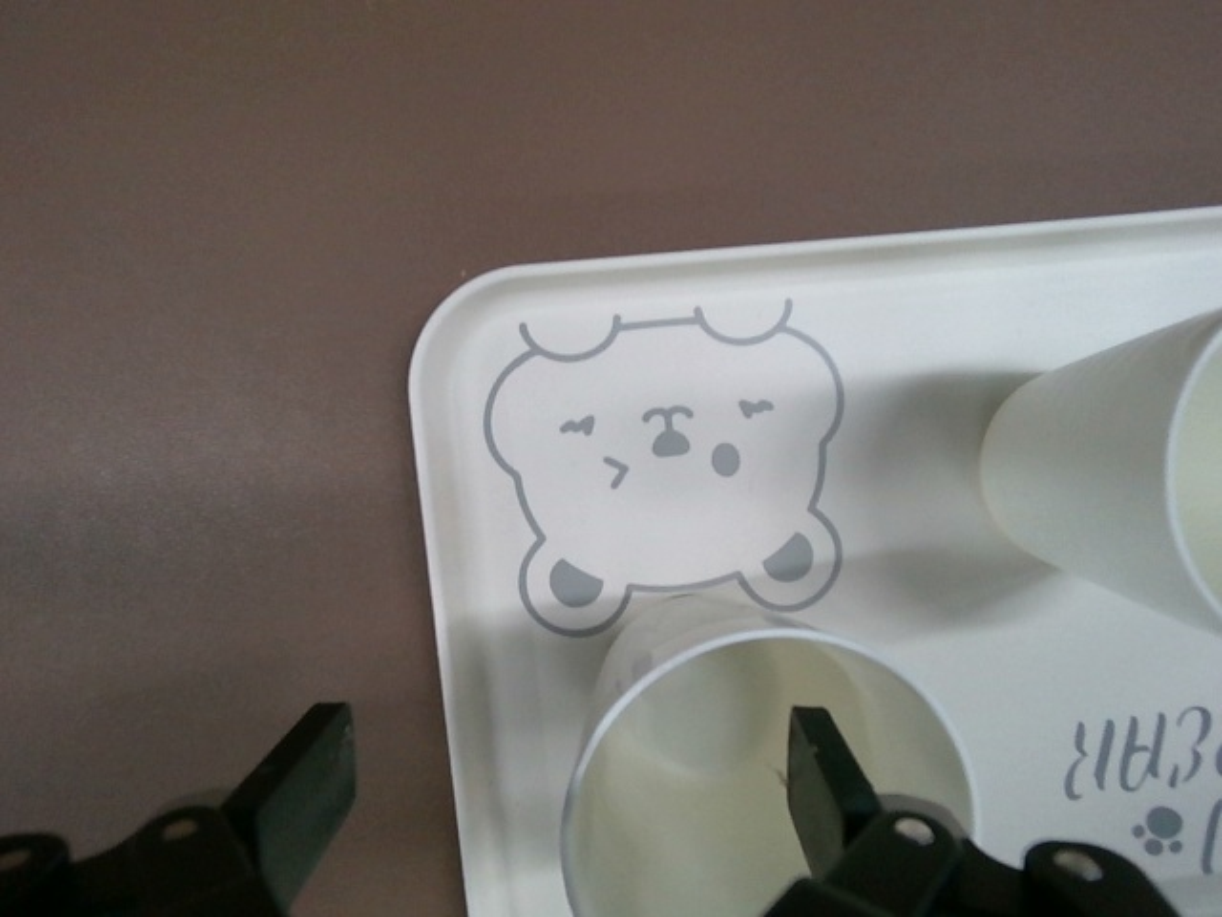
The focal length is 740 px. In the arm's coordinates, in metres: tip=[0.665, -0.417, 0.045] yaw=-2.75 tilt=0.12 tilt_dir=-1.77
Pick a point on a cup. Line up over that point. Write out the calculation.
Cup: pixel (676, 830)
Spot straight below the gripper: (570, 746)
Error right in the image ≈ 0.028 m
Error up in the image ≈ -0.035 m
Image right, in the arm's axes = (cos(yaw), sin(yaw)) = (cos(-2.75), sin(-2.75)) = (-0.924, -0.382)
Image up, in the arm's axes = (-sin(yaw), cos(yaw)) = (0.382, -0.924)
Move = error right × image right + error up × image up = 0.028 × (-0.924, -0.382) + (-0.035) × (0.382, -0.924) = (-0.039, 0.022) m
New position = tip + move = (0.665, -0.417) + (-0.039, 0.022) = (0.626, -0.395) m
Length of the move = √((-0.039)² + 0.022²) = 0.045 m
Lined up to begin with (within 0.02 m)? 0.045 ≥ 0.02, so no
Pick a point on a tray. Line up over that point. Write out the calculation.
Tray: pixel (749, 425)
Spot straight below the gripper: (570, 746)
Error right in the image ≈ 0.053 m
Error up in the image ≈ 0.073 m
Image right, in the arm's axes = (cos(yaw), sin(yaw)) = (cos(-2.75), sin(-2.75)) = (-0.924, -0.382)
Image up, in the arm's axes = (-sin(yaw), cos(yaw)) = (0.382, -0.924)
Move = error right × image right + error up × image up = 0.053 × (-0.924, -0.382) + 0.073 × (0.382, -0.924) = (-0.021, -0.088) m
New position = tip + move = (0.665, -0.417) + (-0.021, -0.088) = (0.644, -0.505) m
Length of the move = √((-0.021)² + (-0.088)²) = 0.090 m
Lined up to begin with (within 0.02 m)? 0.090 ≥ 0.02, so no
